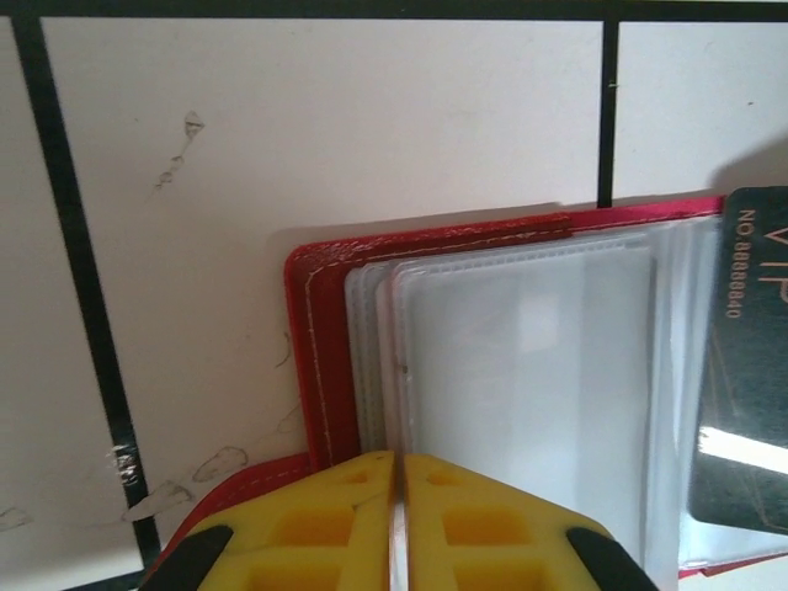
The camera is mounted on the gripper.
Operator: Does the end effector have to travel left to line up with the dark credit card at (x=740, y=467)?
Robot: no
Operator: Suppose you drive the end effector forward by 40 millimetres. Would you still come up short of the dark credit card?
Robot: no
